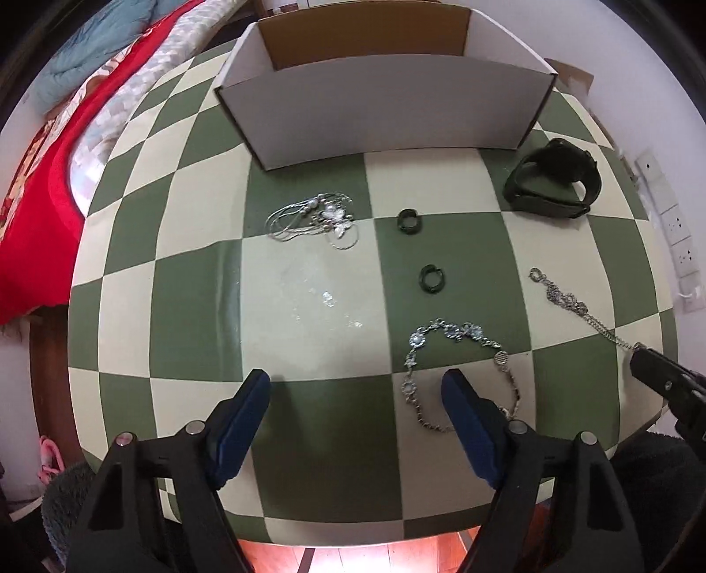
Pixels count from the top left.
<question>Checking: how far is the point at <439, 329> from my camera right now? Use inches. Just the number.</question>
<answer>4.9</answer>
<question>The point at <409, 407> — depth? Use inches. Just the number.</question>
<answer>4.7</answer>
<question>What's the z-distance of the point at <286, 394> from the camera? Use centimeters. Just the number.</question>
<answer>12.5</answer>
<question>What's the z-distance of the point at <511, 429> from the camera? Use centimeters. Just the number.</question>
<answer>6.9</answer>
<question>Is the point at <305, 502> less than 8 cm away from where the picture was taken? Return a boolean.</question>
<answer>false</answer>
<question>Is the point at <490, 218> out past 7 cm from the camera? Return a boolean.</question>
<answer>true</answer>
